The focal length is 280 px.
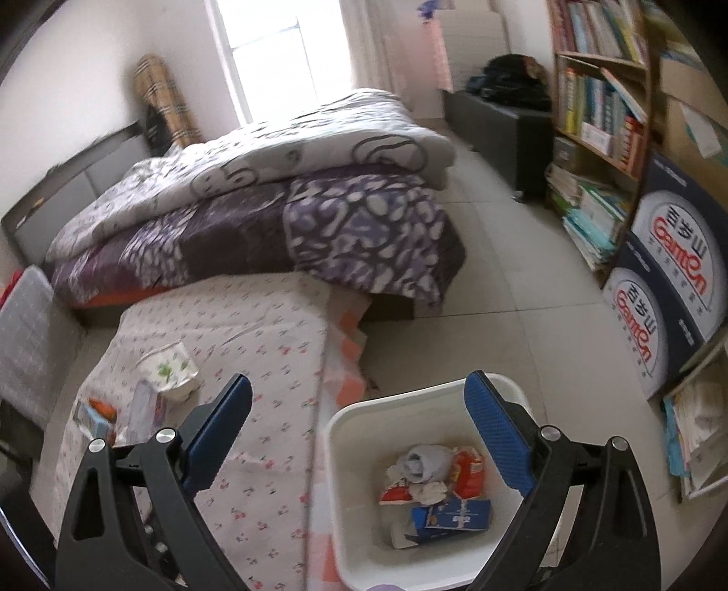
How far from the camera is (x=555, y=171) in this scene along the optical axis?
77.8 centimetres

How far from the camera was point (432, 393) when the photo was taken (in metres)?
0.295

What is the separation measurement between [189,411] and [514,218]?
3.755ft

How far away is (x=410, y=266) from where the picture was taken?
18.63 inches

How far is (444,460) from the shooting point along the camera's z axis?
396 mm

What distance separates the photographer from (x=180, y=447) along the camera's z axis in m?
0.063

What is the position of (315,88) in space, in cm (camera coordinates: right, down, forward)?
(-36.8, -184.9, 191.2)

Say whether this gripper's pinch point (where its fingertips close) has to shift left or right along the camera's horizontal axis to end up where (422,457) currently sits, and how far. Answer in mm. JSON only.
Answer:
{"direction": "right", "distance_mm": 100}

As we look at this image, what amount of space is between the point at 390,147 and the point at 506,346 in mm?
512

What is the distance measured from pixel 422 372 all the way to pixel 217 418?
0.566 metres

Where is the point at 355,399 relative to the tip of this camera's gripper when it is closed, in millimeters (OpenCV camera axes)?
(-5, 100, 243)

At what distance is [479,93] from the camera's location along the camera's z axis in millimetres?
1078

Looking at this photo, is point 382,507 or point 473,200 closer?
point 382,507

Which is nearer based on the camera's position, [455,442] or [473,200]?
[455,442]

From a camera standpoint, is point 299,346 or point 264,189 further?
point 264,189

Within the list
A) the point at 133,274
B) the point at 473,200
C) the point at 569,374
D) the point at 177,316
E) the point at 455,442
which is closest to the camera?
the point at 455,442

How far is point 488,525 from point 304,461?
0.325 metres

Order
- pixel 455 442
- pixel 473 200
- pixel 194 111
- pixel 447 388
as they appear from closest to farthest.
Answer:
pixel 447 388 < pixel 455 442 < pixel 473 200 < pixel 194 111

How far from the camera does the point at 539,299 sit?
661mm

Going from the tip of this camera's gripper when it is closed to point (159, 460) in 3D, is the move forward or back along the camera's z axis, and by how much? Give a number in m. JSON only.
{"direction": "back", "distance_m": 0.075}

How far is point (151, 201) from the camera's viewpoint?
0.653m

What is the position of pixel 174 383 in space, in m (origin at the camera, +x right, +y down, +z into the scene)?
(-0.258, 0.116, 0.322)

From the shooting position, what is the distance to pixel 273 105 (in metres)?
2.038

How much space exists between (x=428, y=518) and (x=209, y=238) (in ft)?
2.162

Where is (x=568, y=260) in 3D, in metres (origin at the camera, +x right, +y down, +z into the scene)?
(0.698, -0.133, 0.731)

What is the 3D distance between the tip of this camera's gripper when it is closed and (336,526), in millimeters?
201

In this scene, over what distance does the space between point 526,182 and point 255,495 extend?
125.4 cm
